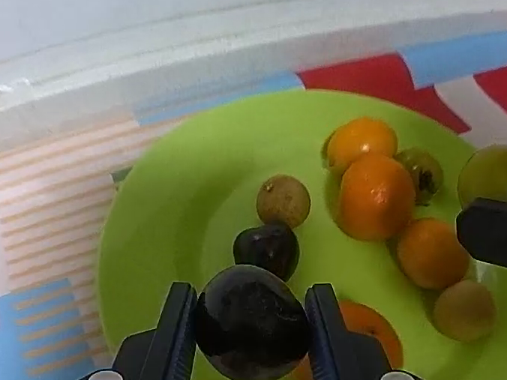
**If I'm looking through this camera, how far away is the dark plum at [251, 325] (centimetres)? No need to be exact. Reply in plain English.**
From the lens, the dark plum at [251, 325] is about 10 cm away.

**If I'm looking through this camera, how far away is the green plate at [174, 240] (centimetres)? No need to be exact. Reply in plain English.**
From the lens, the green plate at [174, 240] is about 20 cm away.

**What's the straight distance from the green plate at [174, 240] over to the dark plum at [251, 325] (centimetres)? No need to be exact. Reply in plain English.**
From the green plate at [174, 240] to the dark plum at [251, 325] it is 11 cm.

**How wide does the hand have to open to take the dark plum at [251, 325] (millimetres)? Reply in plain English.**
The breadth of the dark plum at [251, 325] is about 26 mm.

